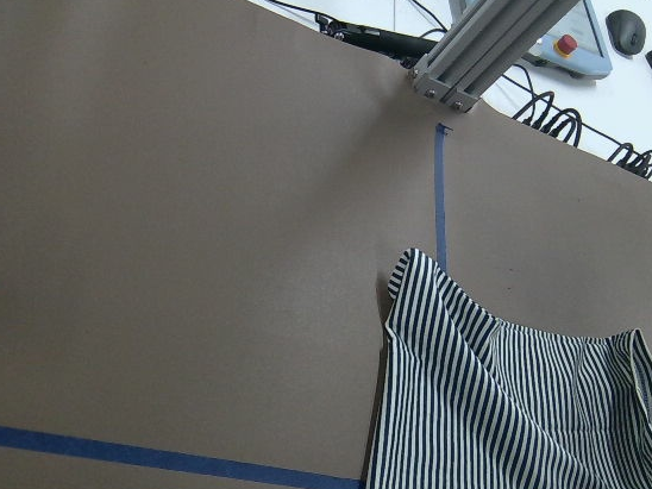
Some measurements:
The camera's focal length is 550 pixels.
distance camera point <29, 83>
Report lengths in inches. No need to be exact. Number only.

15

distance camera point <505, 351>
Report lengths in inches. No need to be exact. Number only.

18

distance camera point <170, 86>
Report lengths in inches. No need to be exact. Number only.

17

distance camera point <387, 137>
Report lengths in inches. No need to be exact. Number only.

21

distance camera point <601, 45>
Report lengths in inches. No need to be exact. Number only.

39

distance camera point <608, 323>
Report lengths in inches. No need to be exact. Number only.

22

